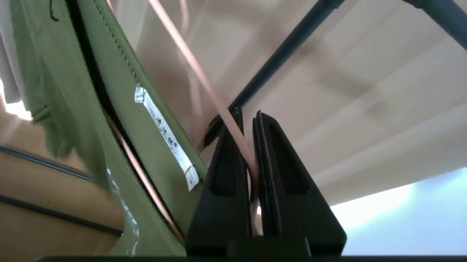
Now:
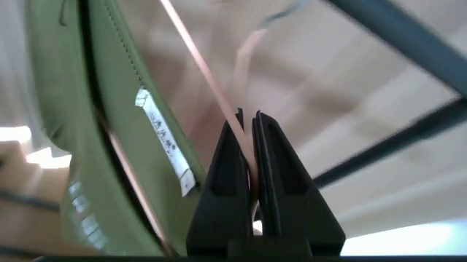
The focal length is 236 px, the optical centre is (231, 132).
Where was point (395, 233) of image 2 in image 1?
[364, 200]
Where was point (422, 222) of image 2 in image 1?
[389, 187]
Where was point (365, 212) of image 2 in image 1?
[335, 178]
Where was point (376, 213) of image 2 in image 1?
[346, 178]
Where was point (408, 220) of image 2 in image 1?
[376, 186]
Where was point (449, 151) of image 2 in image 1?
[410, 103]
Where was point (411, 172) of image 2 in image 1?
[376, 129]
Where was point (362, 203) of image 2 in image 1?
[332, 167]
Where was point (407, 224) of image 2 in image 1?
[375, 190]
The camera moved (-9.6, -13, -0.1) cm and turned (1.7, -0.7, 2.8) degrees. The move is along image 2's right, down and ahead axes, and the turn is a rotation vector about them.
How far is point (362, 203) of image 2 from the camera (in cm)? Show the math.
Same point in image 1: (332, 167)
Lens distortion: small
With the camera's turn undone = (332, 167) rotated by (-1.7, 0.7, -2.8) degrees = (338, 169)
Shift in y = 169 − 203 = -34 px
Pixels from centre = 169 − 132 = 37 px
Depth = (focal length × move down − pixels from centre × move ahead) / shift = (236 × (-13) − 37 × (-0.1)) / (-34) = (-3068 − (-3.7)) / (-34) = -3064.3 / (-34) = 90.1 cm
